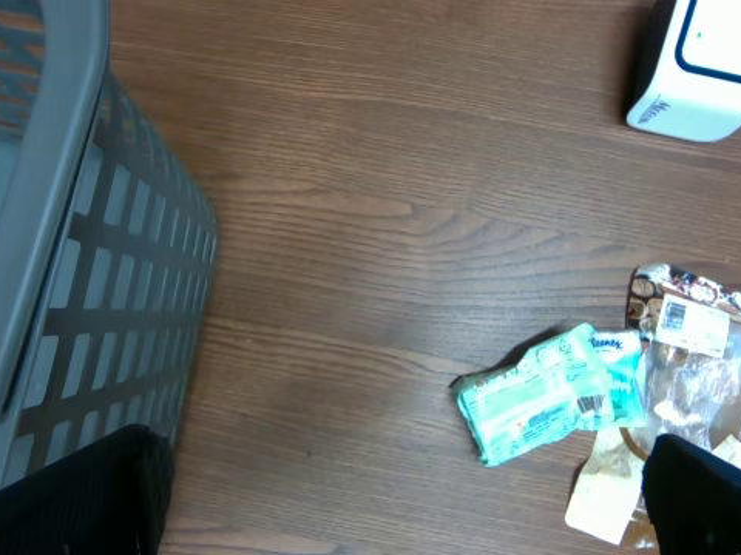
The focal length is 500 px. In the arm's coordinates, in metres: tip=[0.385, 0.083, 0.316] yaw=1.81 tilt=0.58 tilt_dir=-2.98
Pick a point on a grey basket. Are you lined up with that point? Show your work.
Grey basket: at (64, 221)
Going straight down, the gripper lands at: (383, 365)
Offset right in the image ≈ -0.102 m
Offset up in the image ≈ 0.058 m
Image right, in the arm's axes = (cos(yaw), sin(yaw)) = (cos(1.81), sin(1.81)) = (-0.237, 0.972)
Image up, in the arm's axes = (-sin(yaw), cos(yaw)) = (-0.972, -0.237)
Move = offset right · image right + offset up · image up = -0.102 · (-0.237, 0.972) + 0.058 · (-0.972, -0.237) = (-0.032, -0.113) m
New position = tip + move = (0.385, 0.083) + (-0.032, -0.113) = (0.353, -0.030) m
Length of the move = √((-0.032)² + (-0.113)²) = 0.117 m
Lined up (within 0.02 m)? 0.117 ≥ 0.02, so no
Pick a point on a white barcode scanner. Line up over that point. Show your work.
White barcode scanner: at (715, 43)
Going straight down, the gripper lands at: (383, 365)
Offset right in the image ≈ 0.248 m
Offset up in the image ≈ 0.244 m
Image right, in the arm's axes = (cos(yaw), sin(yaw)) = (cos(1.81), sin(1.81)) = (-0.237, 0.972)
Image up, in the arm's axes = (-sin(yaw), cos(yaw)) = (-0.972, -0.237)
Move = offset right · image right + offset up · image up = 0.248 · (-0.237, 0.972) + 0.244 · (-0.972, -0.237) = (-0.296, 0.183) m
New position = tip + move = (0.385, 0.083) + (-0.296, 0.183) = (0.089, 0.266) m
Length of the move = √((-0.296)² + 0.183²) = 0.348 m
Lined up before the move (within 0.02 m)? 0.348 ≥ 0.02, so no
